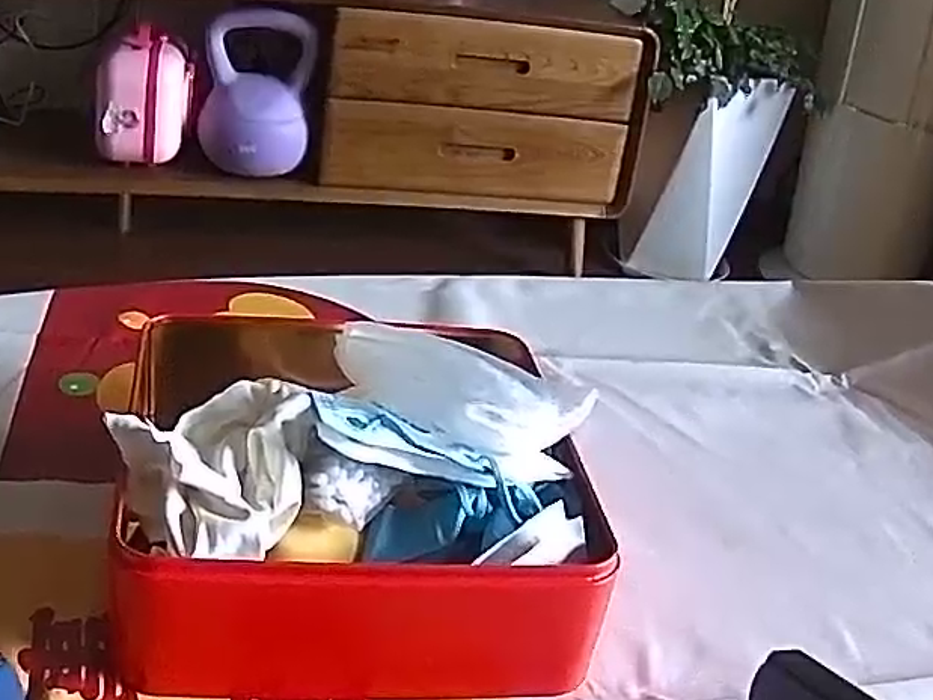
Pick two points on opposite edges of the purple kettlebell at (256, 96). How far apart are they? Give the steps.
Physical size ≈ 26.1 cm
Opposite edges: (248, 175), (265, 10)
Apparent size = √((265 - 248)² + (175 - 10)²) = 166 px
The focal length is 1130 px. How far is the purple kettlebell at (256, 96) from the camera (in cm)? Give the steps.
Depth = focal length · physical size / apparent size = 1130 · 26.1 / 166 = 177.7 cm
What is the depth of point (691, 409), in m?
0.614
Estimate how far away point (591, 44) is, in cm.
169.8
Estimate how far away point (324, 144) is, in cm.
173.3
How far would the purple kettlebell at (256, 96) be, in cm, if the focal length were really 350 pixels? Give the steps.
Depth = focal length · physical size / apparent size = 350 · 26.1 / 166 = 55.0 cm
